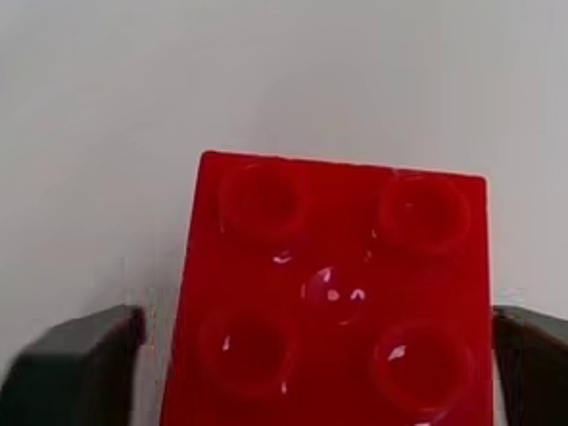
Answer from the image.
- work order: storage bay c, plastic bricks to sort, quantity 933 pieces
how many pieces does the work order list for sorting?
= 933 pieces
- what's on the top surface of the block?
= it has four round raised studs, one near each corner, with a small round bump in the middle.
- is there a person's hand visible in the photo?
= no, there isn't
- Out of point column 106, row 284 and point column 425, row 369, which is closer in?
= point column 425, row 369
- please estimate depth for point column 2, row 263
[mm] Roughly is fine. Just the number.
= 122
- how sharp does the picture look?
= a bit soft and blurry
